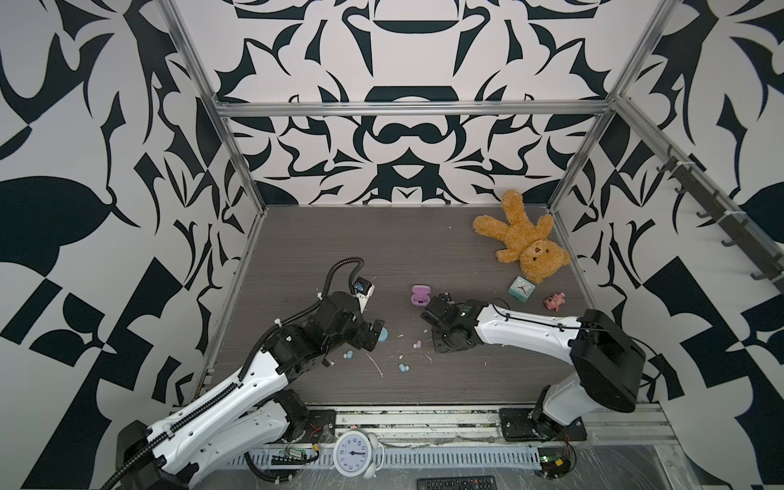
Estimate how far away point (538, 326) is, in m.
0.519
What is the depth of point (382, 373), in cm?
84.0
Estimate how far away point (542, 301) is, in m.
0.969
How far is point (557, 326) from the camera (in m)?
0.500
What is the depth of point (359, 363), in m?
0.856
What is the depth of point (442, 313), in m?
0.683
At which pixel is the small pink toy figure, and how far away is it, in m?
(553, 301), 0.946 m
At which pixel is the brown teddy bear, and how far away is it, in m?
(541, 257), 0.981 m
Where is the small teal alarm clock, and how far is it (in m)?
(520, 287), 0.991 m
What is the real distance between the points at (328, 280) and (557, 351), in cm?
39.6
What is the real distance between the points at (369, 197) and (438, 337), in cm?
66.8
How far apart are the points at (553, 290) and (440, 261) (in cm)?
36.9
